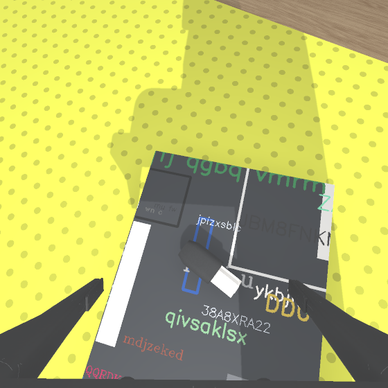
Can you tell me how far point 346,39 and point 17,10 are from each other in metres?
1.242

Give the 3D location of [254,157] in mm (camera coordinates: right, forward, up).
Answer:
(53, 211, 32)

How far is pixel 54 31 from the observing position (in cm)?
27.7

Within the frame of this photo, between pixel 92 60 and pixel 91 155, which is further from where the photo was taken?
pixel 92 60

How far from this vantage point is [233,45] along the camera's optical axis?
0.251 m

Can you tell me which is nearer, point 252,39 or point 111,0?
point 252,39

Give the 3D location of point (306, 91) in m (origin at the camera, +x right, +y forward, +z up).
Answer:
(0.108, 0.228, 0.098)

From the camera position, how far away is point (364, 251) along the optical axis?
18.1 centimetres

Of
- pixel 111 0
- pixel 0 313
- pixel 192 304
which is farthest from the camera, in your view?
pixel 111 0

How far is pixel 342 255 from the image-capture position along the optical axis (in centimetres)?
18.1

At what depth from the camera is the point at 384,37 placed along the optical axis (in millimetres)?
1026

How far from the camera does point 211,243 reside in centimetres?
15.9

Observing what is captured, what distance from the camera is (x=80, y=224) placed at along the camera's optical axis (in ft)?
0.669

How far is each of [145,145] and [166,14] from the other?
0.553ft

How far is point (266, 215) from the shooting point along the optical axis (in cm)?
16.2

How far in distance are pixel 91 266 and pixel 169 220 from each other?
0.082 metres

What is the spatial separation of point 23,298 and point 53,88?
8.09 inches

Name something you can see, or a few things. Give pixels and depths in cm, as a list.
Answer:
- plug (209, 267): 14.3 cm
- book (195, 314): 14.7 cm
